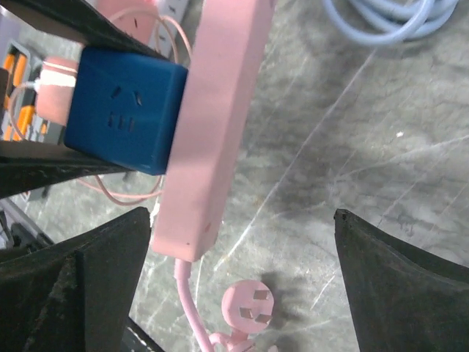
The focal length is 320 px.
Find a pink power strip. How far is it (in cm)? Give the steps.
Position in the image: (235, 21)
Opposite edges: (179, 117), (242, 133)
Apparent span = sqrt((242 - 179)**2 + (133 - 117)**2) = 65 px
Physical span ~ 3.5 cm
Depth = focal length * physical span / apparent span = 320 * 3.5 / 65 = 17.2 cm
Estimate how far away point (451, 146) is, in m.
0.182
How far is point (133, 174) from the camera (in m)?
0.360
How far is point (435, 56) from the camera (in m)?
0.189
